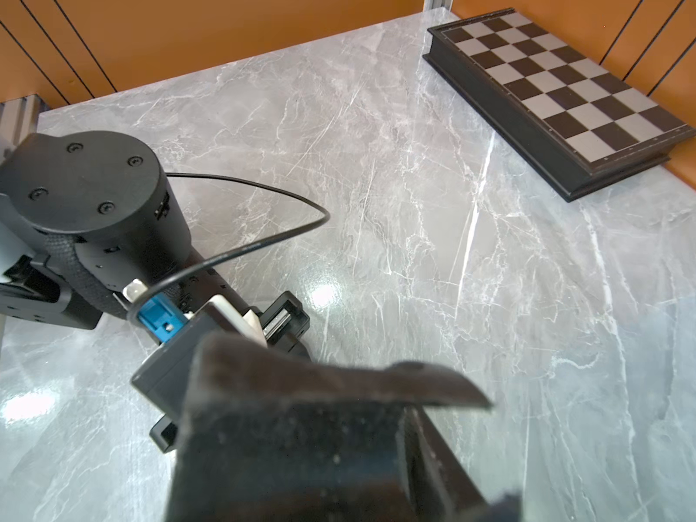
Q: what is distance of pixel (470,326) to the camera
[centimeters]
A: Approximately 26.0 centimeters.
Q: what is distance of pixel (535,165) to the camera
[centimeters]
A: Approximately 34.6 centimeters.
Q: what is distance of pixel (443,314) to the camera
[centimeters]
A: Approximately 26.6 centimeters.
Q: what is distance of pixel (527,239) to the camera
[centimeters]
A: Approximately 30.2 centimeters.
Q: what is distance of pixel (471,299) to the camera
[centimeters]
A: Approximately 27.2 centimeters.
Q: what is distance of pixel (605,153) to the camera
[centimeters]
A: Approximately 30.7 centimeters.
